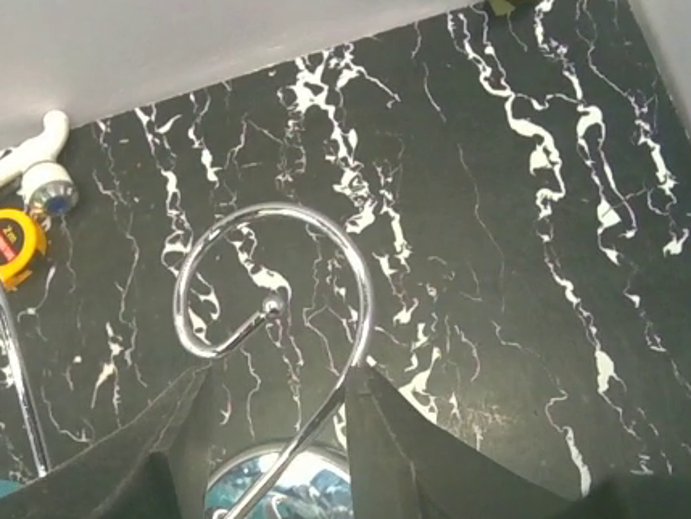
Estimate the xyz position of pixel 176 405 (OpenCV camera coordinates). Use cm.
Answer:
(-2.9, 2.5, 11.5)

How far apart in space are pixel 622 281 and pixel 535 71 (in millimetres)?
172

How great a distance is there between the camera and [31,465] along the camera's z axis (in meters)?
0.49

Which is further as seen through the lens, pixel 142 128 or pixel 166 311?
pixel 142 128

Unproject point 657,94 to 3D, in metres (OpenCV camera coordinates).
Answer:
(0.226, -0.120, 0.533)

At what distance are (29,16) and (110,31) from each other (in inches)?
2.23

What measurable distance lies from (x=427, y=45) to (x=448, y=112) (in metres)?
0.06

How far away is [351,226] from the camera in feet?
1.73

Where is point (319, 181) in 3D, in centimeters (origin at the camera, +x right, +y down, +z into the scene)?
(-2.1, -5.9, 53.8)

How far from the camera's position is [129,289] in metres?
0.53

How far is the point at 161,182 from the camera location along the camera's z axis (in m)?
0.55

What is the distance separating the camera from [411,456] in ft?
0.30

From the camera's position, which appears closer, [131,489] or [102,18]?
[131,489]

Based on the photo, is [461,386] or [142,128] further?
[142,128]

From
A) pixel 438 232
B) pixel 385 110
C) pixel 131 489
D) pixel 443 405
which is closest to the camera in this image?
pixel 131 489

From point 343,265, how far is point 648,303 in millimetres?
210

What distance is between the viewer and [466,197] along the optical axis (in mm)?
524

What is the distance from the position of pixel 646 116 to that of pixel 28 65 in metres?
0.46

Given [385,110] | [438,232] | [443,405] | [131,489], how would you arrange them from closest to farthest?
[131,489] → [443,405] → [438,232] → [385,110]

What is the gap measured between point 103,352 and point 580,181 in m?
0.37

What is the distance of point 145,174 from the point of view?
1.820 ft

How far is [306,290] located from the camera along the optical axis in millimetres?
514

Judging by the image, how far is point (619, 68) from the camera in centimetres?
54.2
